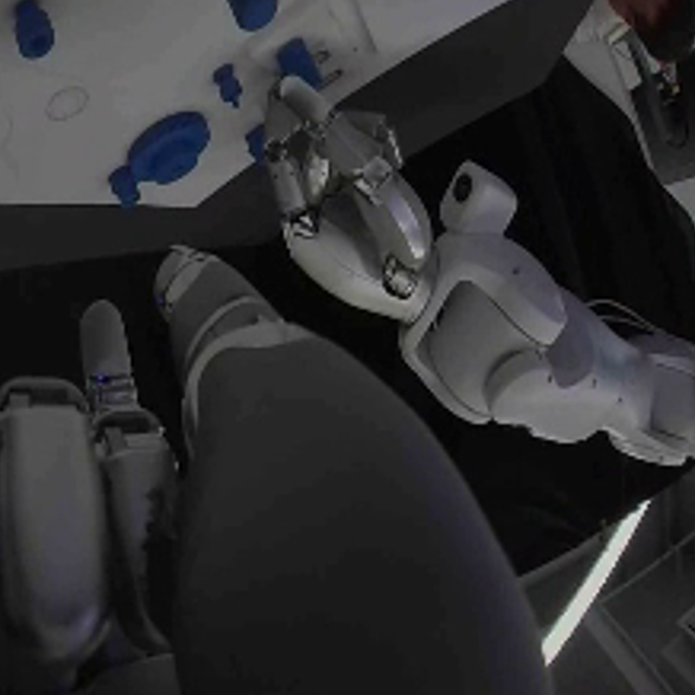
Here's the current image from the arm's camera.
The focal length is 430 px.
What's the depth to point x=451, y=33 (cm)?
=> I'd estimate 36.3 cm.
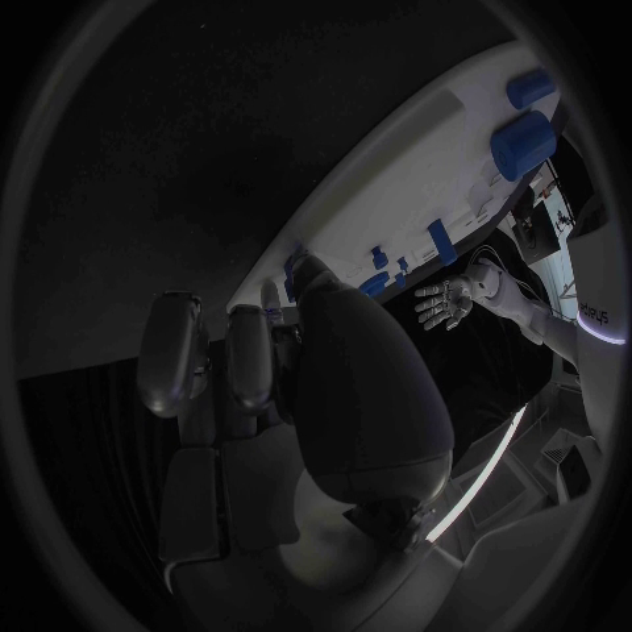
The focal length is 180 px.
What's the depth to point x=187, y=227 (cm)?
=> I'd estimate 7.5 cm.
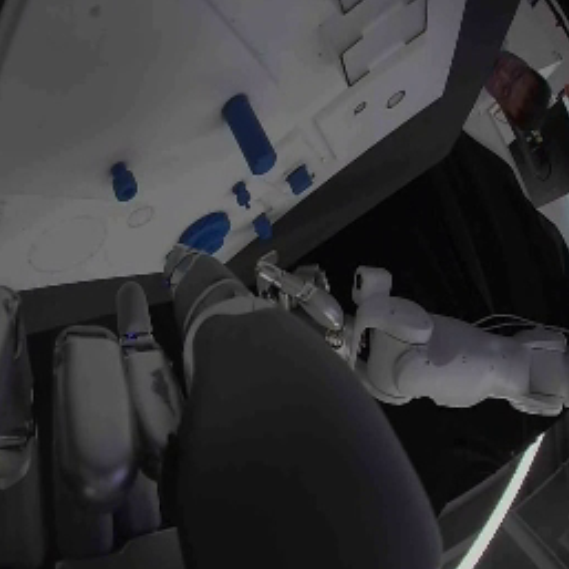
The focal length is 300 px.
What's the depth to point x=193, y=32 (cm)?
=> I'd estimate 11.1 cm.
